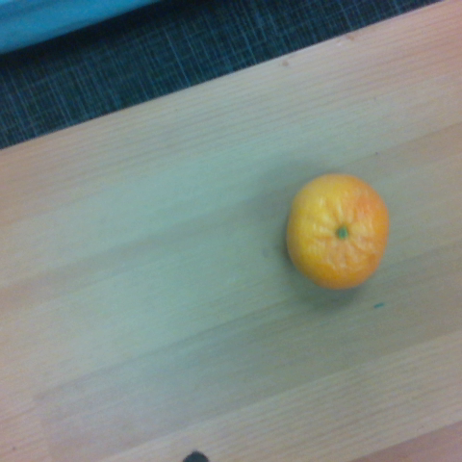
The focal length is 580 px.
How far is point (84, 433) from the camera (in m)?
0.31
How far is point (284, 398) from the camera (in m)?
0.31
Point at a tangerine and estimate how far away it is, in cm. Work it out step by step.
Pixel: (339, 217)
Opposite edges: (328, 287), (346, 174)
Span in the image = √((346 − 328)² + (287 − 174)²) = 114 px
Real span ≈ 5.7 cm
Distance from the camera = focal length × real span ÷ span in the image = 580 × 5.7 ÷ 114 = 29.0 cm
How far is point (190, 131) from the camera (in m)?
0.32
